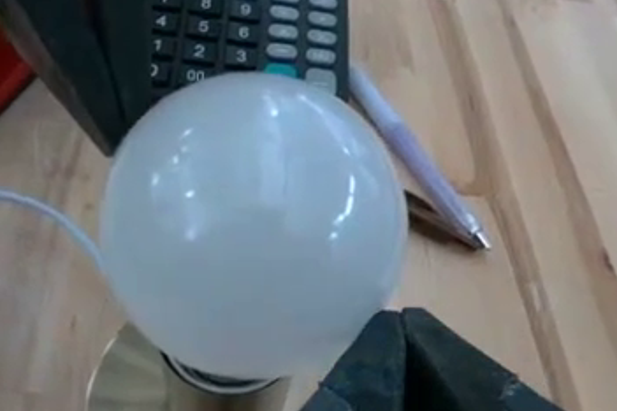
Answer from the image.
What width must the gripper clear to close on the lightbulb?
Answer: about 5.8 cm
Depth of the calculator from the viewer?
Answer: about 32.2 cm
